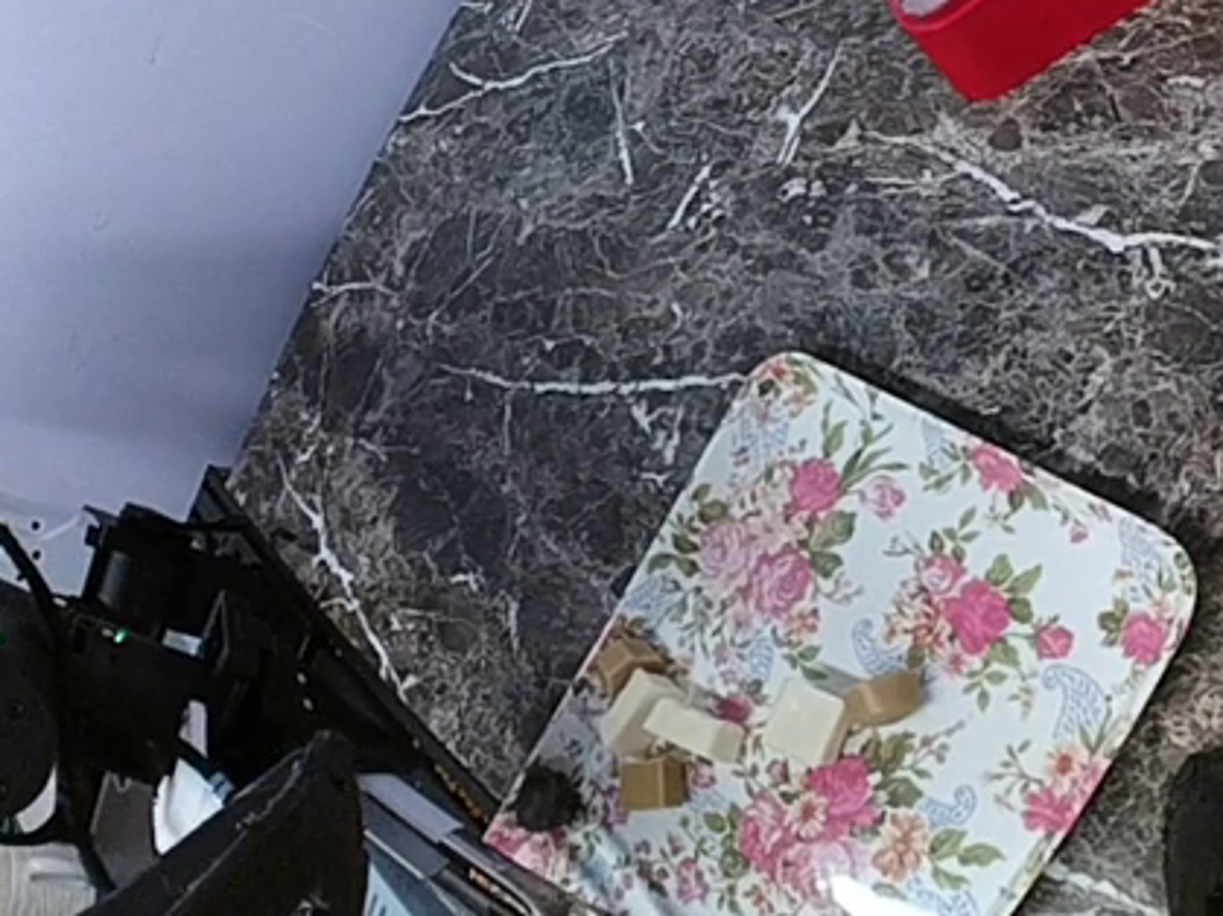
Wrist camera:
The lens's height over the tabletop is 318 mm.
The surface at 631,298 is 0 mm above the tabletop.
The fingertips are 232 mm off the tabletop.
